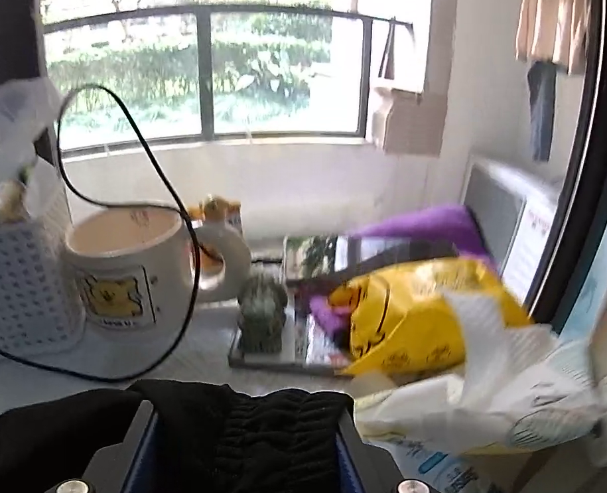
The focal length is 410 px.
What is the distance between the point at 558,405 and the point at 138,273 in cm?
25.8

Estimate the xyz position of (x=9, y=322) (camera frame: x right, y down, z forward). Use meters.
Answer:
(-0.218, 0.051, 0.244)

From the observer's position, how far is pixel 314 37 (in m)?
1.74

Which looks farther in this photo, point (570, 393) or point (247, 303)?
point (247, 303)

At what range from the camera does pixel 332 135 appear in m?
2.01

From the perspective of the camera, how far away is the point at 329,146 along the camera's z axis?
6.248 ft

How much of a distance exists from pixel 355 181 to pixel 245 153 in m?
0.56

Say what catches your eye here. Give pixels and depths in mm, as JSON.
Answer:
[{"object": "basket", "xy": [6, 286], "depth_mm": 233}, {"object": "bear mug", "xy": [127, 279], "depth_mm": 265}, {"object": "yellow bag", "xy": [412, 311], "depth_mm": 229}]

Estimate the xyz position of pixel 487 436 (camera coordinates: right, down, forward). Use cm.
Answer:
(7.2, 6.7, 13.1)

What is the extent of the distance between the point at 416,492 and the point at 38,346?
0.973 ft

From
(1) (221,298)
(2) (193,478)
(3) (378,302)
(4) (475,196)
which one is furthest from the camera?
(4) (475,196)

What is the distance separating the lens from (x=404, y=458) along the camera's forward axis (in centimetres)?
19.1

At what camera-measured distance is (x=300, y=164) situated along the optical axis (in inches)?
75.39

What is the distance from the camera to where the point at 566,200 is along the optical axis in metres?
0.61

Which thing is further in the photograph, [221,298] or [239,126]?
[239,126]

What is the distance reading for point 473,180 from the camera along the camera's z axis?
2.01 meters

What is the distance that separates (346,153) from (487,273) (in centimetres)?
172.8

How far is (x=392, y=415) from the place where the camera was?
0.16 m
